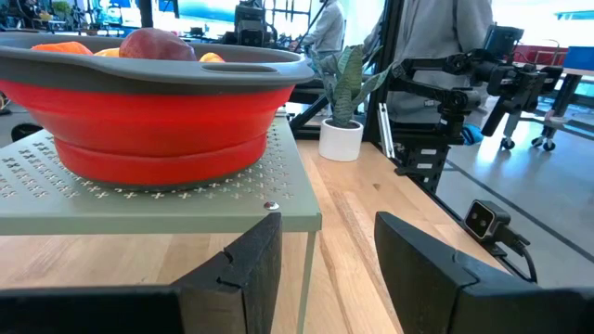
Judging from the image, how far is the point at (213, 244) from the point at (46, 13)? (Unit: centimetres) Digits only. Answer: 575.3
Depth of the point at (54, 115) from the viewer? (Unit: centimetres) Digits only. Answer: 14.0
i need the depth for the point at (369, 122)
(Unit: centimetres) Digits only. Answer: 79.3
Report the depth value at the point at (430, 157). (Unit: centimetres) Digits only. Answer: 85.2
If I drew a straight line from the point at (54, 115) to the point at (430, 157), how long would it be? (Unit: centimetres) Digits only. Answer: 86.4
